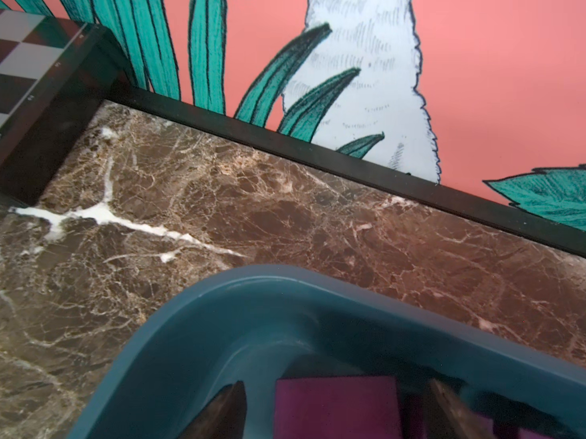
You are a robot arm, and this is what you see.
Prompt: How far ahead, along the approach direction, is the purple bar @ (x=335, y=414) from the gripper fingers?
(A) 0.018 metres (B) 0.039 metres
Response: (A) 0.018 metres

